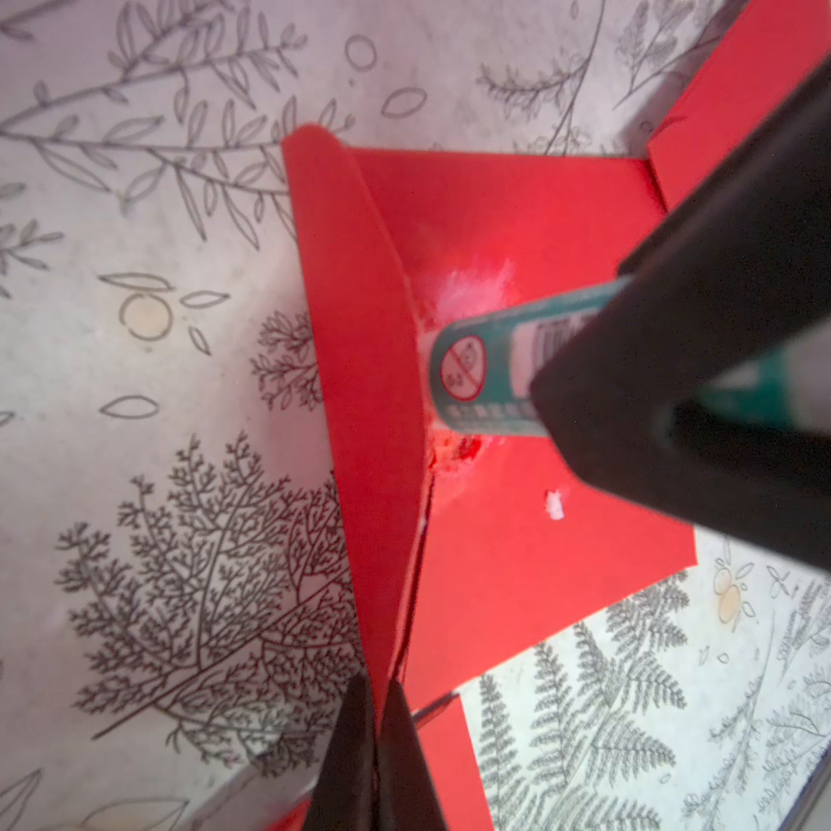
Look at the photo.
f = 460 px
| fingertip-to-glue stick at <487, 359> lateral offset | Right by 1.5 cm. |
| tool tip to the glue stick at <487, 359> along axis | 0.7 cm. |
